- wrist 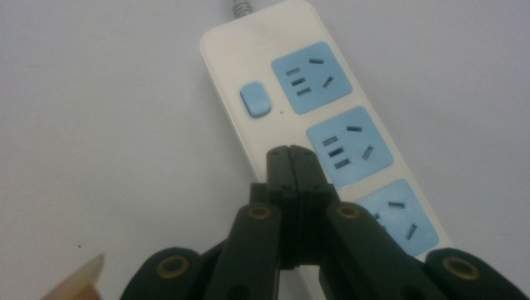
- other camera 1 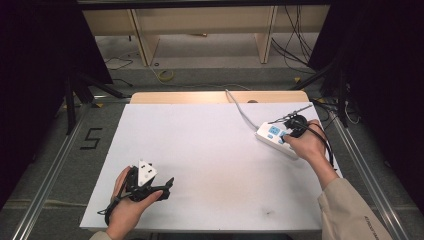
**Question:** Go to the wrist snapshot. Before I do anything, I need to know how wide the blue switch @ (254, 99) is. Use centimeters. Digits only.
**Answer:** 1.2

